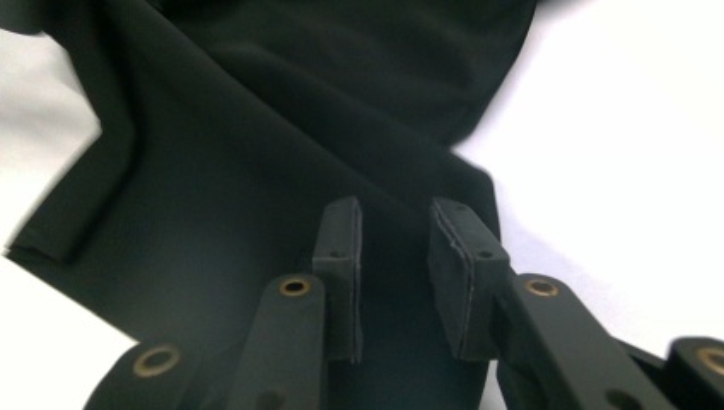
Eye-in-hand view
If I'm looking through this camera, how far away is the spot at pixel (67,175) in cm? 12.5
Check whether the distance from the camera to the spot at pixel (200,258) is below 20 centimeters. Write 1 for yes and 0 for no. 1
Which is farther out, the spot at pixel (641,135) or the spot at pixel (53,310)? spot at pixel (641,135)
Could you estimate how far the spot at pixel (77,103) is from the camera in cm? 14.5
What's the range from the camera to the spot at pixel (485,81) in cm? 14.2
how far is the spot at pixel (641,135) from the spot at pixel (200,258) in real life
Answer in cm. 15.9
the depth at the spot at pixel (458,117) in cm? 13.4
